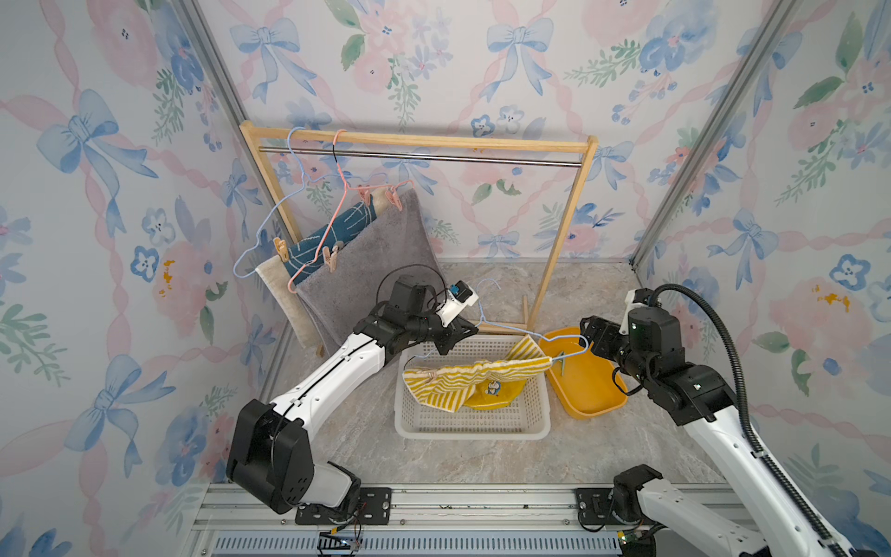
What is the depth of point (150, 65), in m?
0.626
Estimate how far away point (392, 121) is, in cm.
90.1
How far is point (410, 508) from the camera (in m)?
0.771
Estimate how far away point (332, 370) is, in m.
0.505
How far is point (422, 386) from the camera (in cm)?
79.3
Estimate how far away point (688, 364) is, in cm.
53.3
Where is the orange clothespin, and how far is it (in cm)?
(280, 245), 66.6 cm
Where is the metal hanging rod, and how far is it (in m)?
(274, 149), 0.632 m
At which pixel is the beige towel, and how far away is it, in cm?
(275, 275), 71.3 cm
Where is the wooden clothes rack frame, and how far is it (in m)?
(251, 132), 0.603 m
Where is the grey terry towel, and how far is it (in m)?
(397, 245), 0.850 m
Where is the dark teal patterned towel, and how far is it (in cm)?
(304, 254), 73.1 cm
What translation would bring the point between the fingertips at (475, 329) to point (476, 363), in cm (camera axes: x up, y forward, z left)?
-6.7, -4.9, 0.3
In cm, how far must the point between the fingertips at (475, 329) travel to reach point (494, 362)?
9.4
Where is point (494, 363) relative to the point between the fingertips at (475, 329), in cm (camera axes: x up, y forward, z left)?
-6.4, -6.4, -3.5
